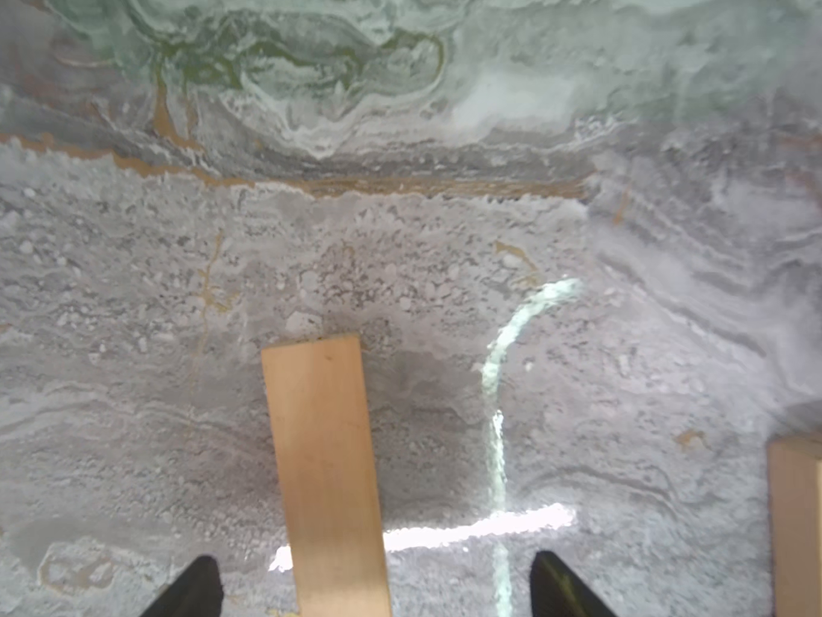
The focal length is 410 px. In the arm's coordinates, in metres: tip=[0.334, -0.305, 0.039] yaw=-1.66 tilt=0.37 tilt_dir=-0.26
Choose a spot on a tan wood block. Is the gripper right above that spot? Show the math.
Tan wood block: pixel (324, 482)
Where the gripper would land: (374, 544)
Offset right in the picture ≈ -0.012 m
Offset up in the picture ≈ 0.016 m
Picture right, in the arm's axes = (cos(yaw), sin(yaw)) = (cos(-1.66), sin(-1.66)) = (-0.089, -0.996)
Picture up, in the arm's axes = (-sin(yaw), cos(yaw)) = (0.996, -0.089)
Move = offset right * picture right + offset up * picture up = -0.012 * (-0.089, -0.996) + 0.016 * (0.996, -0.089) = (0.017, 0.011) m
Goal = tip + move = (0.334, -0.305) + (0.017, 0.011) = (0.351, -0.294) m
Length of the move = sqrt(0.017^2 + 0.011^2) = 0.02025 m
Lined up (within 0.02 m)? 0.02025 >= 0.02, so no
